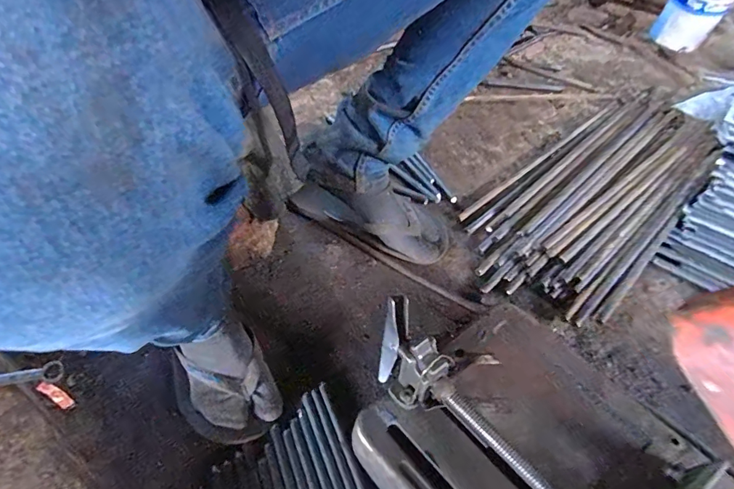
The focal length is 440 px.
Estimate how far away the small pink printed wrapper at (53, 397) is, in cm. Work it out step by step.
Edge pixels: (39, 382), (73, 408)
Physical size ~ 5.2 cm
Apparent size = sqrt((73 - 39)**2 + (408 - 382)**2) = 43 px
Depth = focal length * physical size / apparent size = 440 * 5.2 / 43 = 53.2 cm
